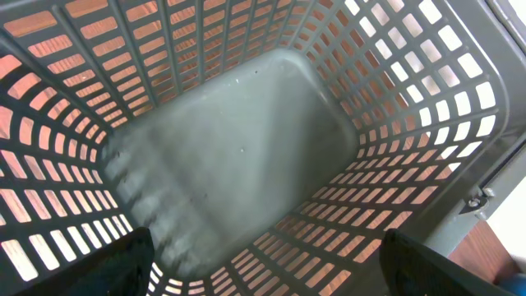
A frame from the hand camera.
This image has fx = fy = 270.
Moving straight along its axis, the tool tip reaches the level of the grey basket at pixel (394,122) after 10 inches.
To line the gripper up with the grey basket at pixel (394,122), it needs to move 7 inches right.
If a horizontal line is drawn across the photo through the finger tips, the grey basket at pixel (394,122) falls above it.
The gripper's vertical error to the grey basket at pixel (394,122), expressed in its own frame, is 2 inches down.
